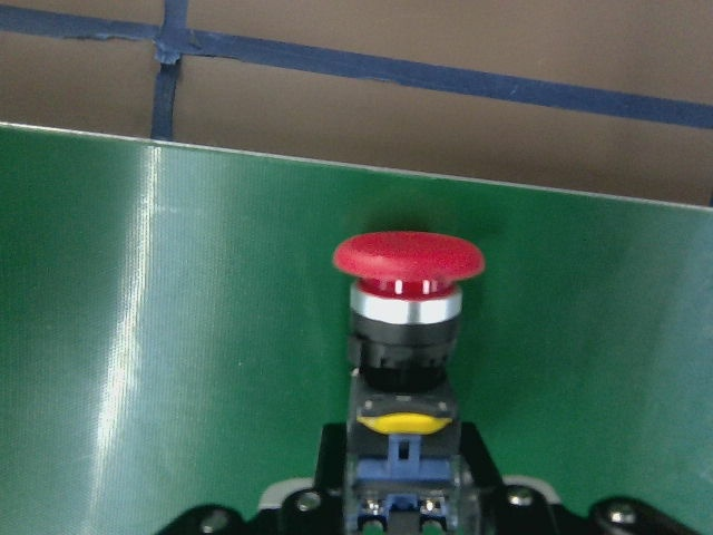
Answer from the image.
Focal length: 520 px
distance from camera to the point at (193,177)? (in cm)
15.5 centimetres.
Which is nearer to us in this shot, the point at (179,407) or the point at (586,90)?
The point at (179,407).
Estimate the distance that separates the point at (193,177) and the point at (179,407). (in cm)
7.3 centimetres.
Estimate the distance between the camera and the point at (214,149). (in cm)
15.2 centimetres.
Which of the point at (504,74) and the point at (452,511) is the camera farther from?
The point at (504,74).
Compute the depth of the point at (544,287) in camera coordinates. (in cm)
16.3 centimetres.
